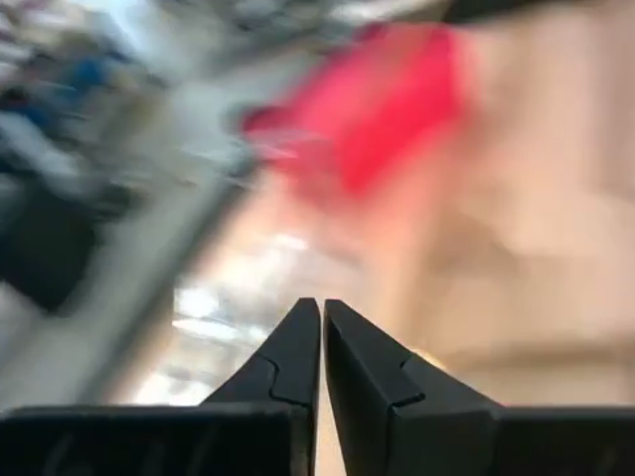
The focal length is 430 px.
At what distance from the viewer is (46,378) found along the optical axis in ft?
6.245

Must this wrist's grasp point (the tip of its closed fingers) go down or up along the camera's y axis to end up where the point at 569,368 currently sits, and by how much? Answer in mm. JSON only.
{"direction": "down", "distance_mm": 43}

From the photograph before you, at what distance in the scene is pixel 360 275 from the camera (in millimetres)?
316

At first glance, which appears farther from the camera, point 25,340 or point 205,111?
point 205,111

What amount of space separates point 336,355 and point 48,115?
12.085 feet

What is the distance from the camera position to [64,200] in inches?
94.26

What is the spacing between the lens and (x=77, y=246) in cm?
233.0

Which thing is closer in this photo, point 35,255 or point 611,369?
point 611,369

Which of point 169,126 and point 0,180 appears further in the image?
point 169,126

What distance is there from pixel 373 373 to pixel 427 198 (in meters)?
0.287

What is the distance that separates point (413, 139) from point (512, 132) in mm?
76

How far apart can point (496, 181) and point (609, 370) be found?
6.04 inches

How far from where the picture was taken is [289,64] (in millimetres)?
3256

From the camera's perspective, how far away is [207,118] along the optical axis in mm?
3282

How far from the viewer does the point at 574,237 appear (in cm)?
26.4

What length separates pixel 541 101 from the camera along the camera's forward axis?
36.2cm

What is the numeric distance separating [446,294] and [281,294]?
0.415 feet

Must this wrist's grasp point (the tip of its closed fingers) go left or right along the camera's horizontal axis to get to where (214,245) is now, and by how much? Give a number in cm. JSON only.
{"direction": "left", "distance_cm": 10.5}

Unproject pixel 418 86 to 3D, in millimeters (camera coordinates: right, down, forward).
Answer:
(79, -120, 348)

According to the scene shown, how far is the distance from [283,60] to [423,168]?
130.18 inches

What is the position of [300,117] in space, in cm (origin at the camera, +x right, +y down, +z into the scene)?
(-1.8, -12.2, 43.2)

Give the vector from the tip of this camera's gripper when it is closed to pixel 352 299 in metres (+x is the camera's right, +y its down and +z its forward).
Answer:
(0.023, 0.023, 0.194)

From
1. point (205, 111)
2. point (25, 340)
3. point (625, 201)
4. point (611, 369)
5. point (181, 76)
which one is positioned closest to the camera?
point (611, 369)

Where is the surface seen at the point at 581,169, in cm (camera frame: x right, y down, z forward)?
(17.3, -4.5, 29.7)

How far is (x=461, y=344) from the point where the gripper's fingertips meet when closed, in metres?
0.164

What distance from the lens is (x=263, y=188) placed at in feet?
1.517

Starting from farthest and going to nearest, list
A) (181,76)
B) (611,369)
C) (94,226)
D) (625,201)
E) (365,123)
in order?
1. (181,76)
2. (94,226)
3. (365,123)
4. (625,201)
5. (611,369)
